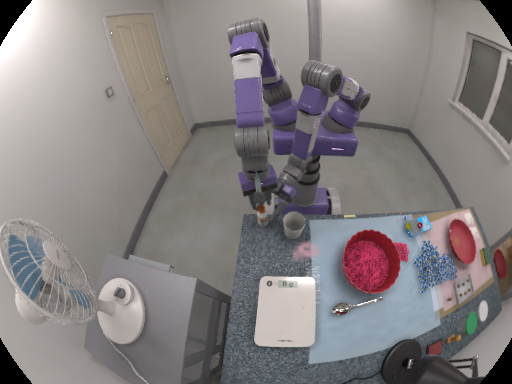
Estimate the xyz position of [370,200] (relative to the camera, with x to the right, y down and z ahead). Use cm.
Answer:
(113.9, 8.5, 151.4)

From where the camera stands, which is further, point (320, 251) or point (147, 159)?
point (147, 159)

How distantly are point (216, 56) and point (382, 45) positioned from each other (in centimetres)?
228.0

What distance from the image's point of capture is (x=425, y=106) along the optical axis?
163.8cm

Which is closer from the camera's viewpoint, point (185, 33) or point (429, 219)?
point (429, 219)

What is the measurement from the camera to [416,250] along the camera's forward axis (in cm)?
46.8

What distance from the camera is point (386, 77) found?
1692 mm

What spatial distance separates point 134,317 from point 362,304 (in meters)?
0.65

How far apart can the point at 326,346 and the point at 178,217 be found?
1.61m

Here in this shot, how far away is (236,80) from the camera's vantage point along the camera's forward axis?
321 millimetres

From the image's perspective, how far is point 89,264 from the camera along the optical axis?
0.86 meters

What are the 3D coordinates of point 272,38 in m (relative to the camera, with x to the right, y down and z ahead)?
(0.205, -1.910, 1.624)

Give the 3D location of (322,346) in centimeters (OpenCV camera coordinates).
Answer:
(19.0, 44.1, 34.6)

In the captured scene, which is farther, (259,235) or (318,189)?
(318,189)

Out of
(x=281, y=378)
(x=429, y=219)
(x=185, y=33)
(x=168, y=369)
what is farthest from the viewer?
(x=185, y=33)

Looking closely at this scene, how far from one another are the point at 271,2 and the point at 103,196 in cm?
269.8

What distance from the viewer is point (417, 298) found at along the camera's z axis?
35.5 centimetres

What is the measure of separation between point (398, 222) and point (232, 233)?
1217 mm

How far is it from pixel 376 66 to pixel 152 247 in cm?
348.3

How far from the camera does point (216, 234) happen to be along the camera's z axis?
4.815 ft

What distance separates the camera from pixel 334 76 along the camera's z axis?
35.4cm

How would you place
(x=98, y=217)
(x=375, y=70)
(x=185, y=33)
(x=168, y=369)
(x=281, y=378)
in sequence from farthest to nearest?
(x=375, y=70), (x=185, y=33), (x=98, y=217), (x=281, y=378), (x=168, y=369)

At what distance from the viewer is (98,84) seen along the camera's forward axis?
33.13 inches
